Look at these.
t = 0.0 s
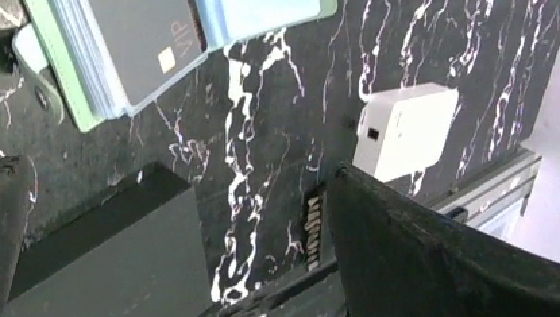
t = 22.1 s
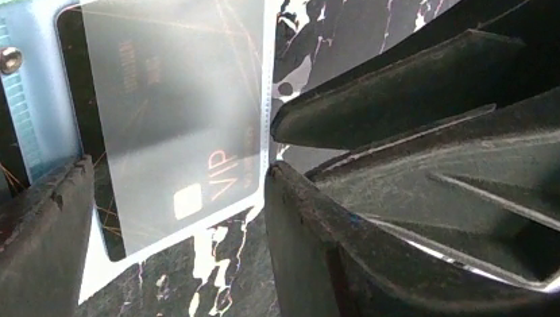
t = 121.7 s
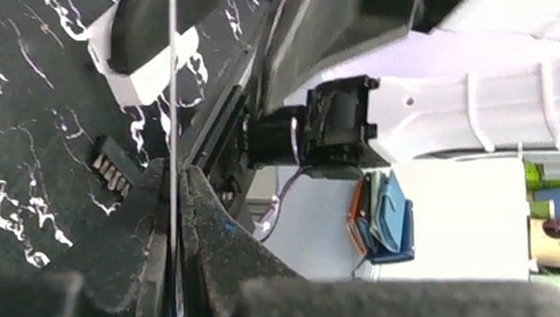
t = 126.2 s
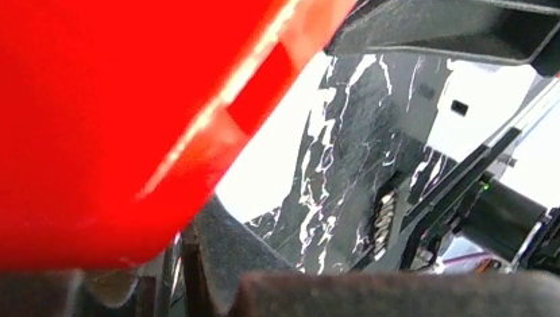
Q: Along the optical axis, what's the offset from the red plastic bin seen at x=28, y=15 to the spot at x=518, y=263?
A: 503 millimetres.
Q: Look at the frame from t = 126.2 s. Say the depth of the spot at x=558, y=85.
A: Looks like 715 millimetres.
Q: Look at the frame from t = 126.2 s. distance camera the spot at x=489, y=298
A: I'd say 36 millimetres.
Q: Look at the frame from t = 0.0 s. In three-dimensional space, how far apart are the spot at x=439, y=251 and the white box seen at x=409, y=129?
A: Around 402 millimetres, point to point.
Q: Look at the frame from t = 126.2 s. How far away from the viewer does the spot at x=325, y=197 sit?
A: The camera is 309 millimetres from the spot at x=325, y=197.
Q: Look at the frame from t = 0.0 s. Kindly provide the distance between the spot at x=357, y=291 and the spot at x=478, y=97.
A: Around 527 millimetres.
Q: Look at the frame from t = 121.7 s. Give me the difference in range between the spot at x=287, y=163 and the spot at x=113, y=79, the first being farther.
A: By about 184 millimetres.
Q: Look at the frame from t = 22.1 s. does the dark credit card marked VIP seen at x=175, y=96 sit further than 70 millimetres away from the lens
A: yes
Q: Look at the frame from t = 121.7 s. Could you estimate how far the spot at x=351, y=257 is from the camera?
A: 970 millimetres.
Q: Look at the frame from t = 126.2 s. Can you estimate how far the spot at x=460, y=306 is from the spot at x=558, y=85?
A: It's about 749 millimetres.
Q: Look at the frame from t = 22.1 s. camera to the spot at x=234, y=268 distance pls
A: About 244 millimetres.
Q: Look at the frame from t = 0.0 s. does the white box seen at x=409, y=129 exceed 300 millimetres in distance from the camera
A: yes
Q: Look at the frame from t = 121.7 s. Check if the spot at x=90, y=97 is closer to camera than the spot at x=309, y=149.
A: yes
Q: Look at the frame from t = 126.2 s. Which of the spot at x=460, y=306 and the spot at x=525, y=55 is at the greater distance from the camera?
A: The spot at x=525, y=55 is deeper.
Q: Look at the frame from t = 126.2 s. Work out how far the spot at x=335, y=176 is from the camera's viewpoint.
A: That's 304 millimetres.
